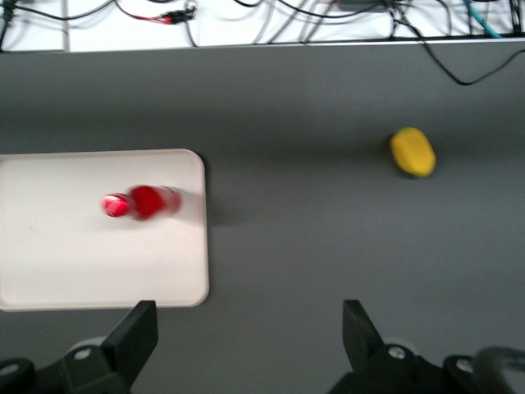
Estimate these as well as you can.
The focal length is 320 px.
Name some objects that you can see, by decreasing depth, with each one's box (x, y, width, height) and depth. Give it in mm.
- white tray: [0, 149, 208, 161]; 546 mm
- yellow lemon: [390, 127, 46, 50]; 497 mm
- red bottle: [102, 186, 80, 34]; 400 mm

